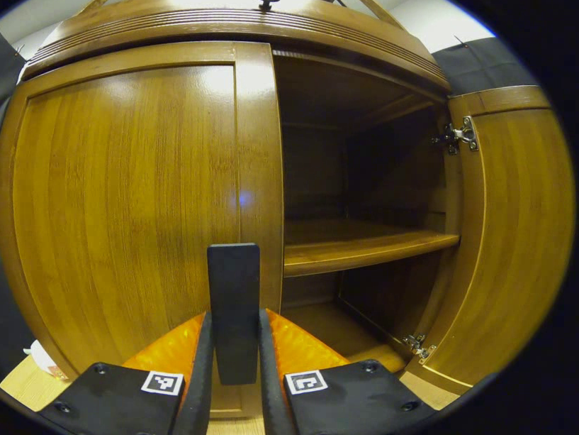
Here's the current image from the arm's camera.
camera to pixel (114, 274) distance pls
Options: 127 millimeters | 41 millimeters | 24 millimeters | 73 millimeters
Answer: 127 millimeters
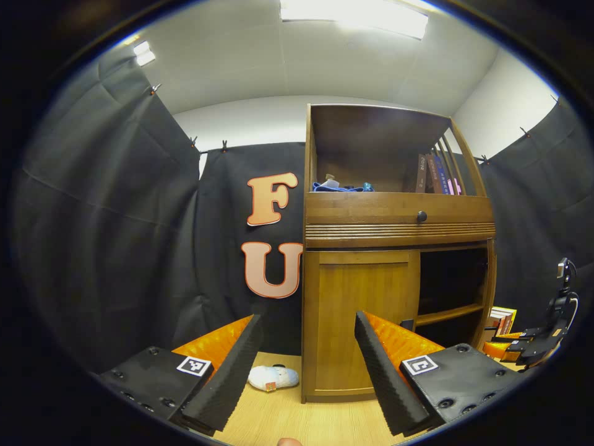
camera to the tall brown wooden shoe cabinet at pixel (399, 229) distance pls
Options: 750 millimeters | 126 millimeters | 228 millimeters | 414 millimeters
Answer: 414 millimeters
